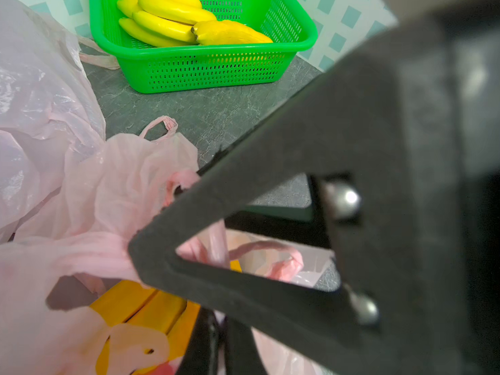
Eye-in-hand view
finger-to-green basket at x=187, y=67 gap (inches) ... 14.4
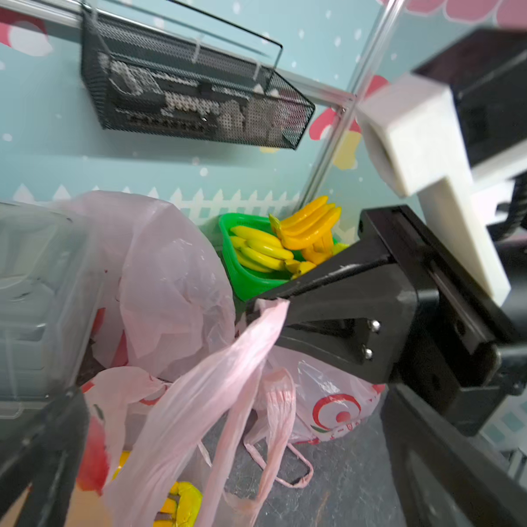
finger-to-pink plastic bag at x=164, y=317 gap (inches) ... 11.9
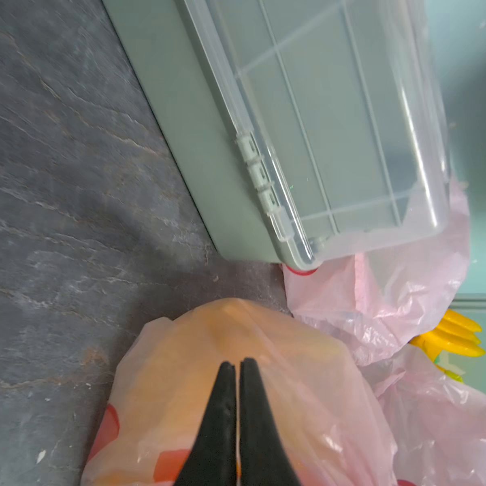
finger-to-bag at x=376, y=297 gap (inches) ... 9.8
